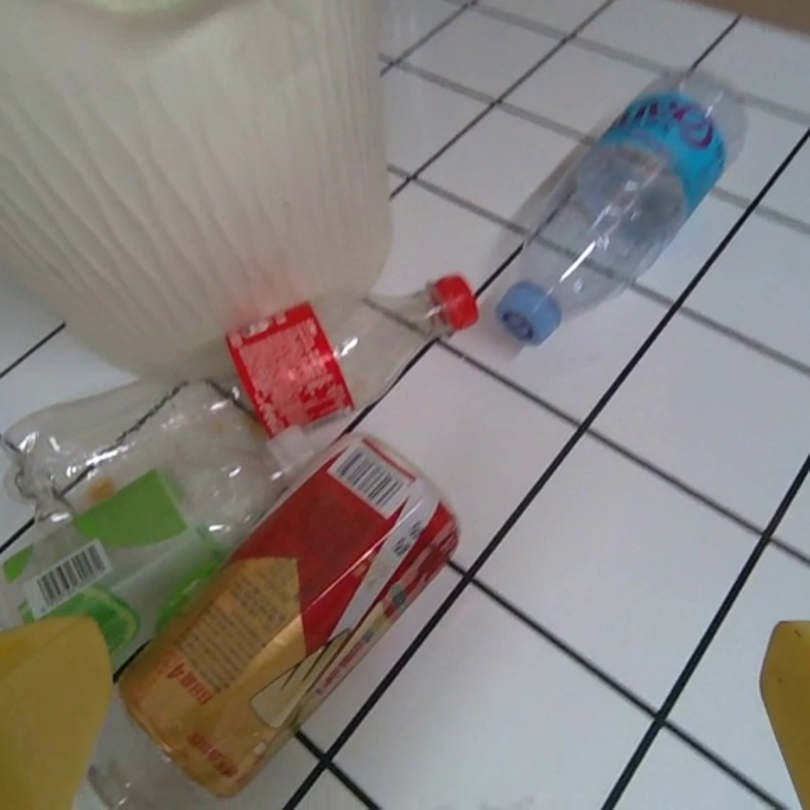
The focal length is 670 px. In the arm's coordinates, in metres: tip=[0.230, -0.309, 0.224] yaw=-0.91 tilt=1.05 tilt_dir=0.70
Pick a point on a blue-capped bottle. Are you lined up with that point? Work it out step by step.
Blue-capped bottle: at (610, 218)
Going straight down, the gripper lands at: (464, 779)
Gap right in the picture ≈ 0.085 m
Gap up in the picture ≈ 0.254 m
Picture right, in the arm's axes = (cos(yaw), sin(yaw)) = (cos(-0.91), sin(-0.91)) = (0.614, -0.790)
Picture up, in the arm's axes = (-sin(yaw), cos(yaw)) = (0.790, 0.614)
Move = gap right × picture right + gap up × picture up = 0.085 × (0.614, -0.790) + 0.254 × (0.790, 0.614) = (0.253, 0.089) m
Target = tip + move = (0.230, -0.309) + (0.253, 0.089) = (0.483, -0.220) m
Distance to move = √(0.253² + 0.089²) = 0.268 m
Lined up (within 0.02 m)? 0.268 ≥ 0.02, so no
